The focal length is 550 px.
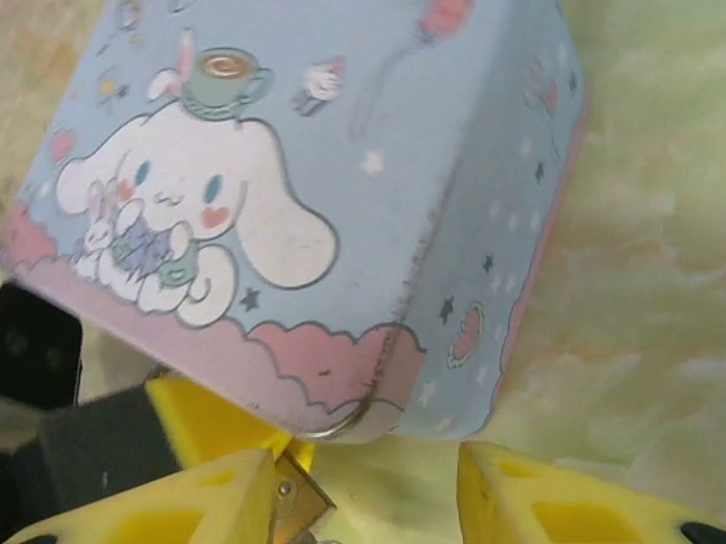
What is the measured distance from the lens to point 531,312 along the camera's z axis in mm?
167

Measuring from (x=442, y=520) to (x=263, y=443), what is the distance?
0.199ft

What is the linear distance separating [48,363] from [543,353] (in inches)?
6.56

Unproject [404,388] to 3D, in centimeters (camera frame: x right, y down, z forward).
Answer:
(0.9, 2.4, 11.4)

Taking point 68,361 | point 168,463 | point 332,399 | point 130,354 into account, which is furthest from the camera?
point 130,354

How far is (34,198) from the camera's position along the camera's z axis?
19.5 centimetres

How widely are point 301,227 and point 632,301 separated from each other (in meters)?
0.096

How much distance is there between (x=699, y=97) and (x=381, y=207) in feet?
0.363

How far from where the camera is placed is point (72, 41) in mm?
400

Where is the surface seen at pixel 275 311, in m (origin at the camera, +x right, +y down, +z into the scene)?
(-0.020, 0.009, 0.122)

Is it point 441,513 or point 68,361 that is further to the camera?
point 68,361

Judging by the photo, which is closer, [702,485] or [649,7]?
[702,485]

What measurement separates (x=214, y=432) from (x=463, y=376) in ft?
0.212

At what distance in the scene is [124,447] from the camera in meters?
0.137

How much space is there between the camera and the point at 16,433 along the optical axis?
0.185 metres

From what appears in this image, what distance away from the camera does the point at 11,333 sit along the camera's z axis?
178 mm

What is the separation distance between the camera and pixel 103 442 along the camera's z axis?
13.9 centimetres

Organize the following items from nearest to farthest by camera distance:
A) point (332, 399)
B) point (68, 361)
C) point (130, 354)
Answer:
point (332, 399)
point (68, 361)
point (130, 354)

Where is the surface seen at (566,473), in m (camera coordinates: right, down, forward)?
(0.029, 0.029, 0.079)

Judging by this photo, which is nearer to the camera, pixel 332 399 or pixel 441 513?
pixel 332 399

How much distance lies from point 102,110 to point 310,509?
0.148 meters

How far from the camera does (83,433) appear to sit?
5.57 inches

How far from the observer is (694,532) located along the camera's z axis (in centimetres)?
6.3
